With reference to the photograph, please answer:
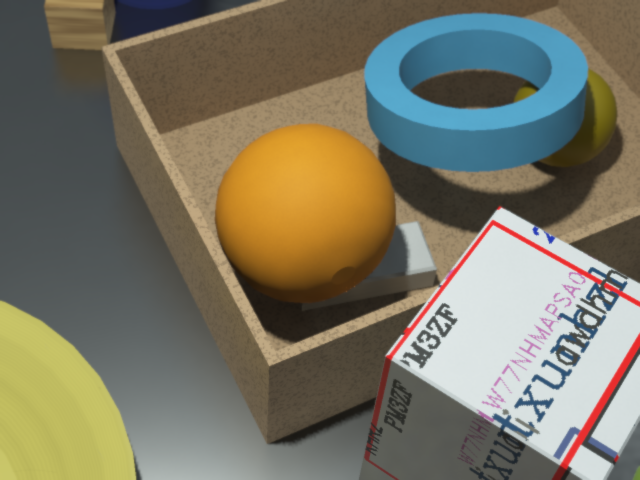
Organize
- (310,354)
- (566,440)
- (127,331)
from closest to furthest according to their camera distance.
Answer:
(566,440), (310,354), (127,331)

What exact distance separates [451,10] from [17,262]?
0.290 m

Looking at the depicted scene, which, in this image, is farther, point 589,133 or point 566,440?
point 589,133

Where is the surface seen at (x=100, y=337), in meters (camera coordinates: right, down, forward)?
(-0.108, 0.048, 0.511)

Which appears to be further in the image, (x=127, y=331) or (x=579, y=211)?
(x=579, y=211)

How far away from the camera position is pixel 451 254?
1.800 ft

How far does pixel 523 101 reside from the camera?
0.495m

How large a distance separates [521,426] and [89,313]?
29.5 cm

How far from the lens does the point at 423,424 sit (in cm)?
30.3

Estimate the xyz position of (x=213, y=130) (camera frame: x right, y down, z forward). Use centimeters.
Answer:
(-6.0, -6.2, 59.0)

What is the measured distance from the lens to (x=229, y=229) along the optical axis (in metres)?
0.459

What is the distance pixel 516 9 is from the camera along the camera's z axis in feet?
2.133

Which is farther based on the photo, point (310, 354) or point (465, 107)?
point (465, 107)

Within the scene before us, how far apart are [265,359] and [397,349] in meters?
0.143

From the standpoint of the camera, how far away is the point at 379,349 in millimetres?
460

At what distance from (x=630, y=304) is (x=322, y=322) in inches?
9.29

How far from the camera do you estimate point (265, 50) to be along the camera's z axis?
0.573 m

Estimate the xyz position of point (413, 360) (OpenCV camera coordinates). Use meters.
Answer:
(0.026, 0.033, 0.288)

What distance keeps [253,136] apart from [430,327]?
1.030ft

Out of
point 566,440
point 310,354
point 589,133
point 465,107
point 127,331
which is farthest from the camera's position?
point 465,107

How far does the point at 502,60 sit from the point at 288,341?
0.190 meters

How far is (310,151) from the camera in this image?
45.1cm

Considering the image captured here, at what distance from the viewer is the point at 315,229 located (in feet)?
1.454
